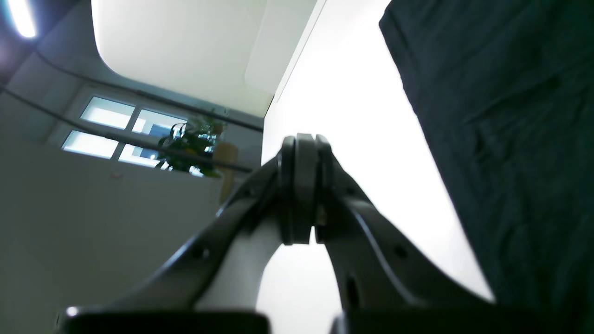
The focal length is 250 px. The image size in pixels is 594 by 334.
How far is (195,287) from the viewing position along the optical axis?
0.05m

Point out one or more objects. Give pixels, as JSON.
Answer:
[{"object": "shirt", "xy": [511, 115]}]

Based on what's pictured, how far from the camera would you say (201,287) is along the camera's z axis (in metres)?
0.05
